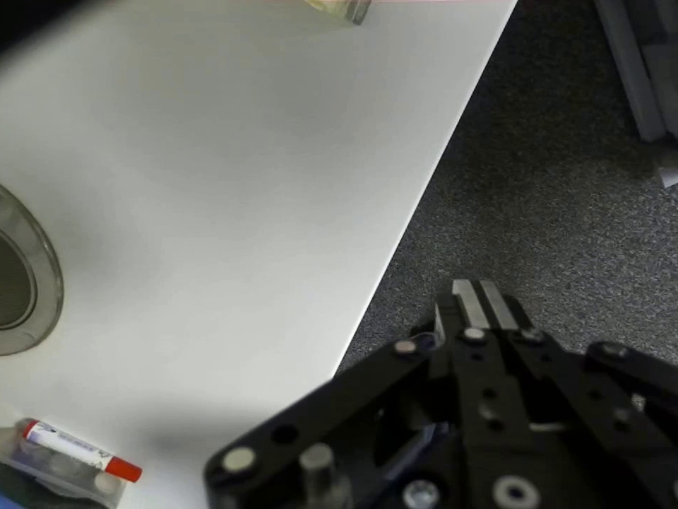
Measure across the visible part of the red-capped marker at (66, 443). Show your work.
True span ~ 13.5 cm
Endpoints: (25, 426), (140, 475)
Apparent span = sqrt((140 - 25)**2 + (475 - 426)**2) = 125 px
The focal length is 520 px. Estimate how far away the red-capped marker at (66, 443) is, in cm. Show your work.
Distance = focal length * true span / apparent span = 520 * 13.5 / 125 = 56.2 cm
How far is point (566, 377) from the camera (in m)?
0.108
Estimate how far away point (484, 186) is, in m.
1.407
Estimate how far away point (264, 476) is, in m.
0.082
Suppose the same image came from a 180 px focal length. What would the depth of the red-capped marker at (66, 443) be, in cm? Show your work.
Distance = focal length * true span / apparent span = 180 * 13.5 / 125 = 19.4 cm
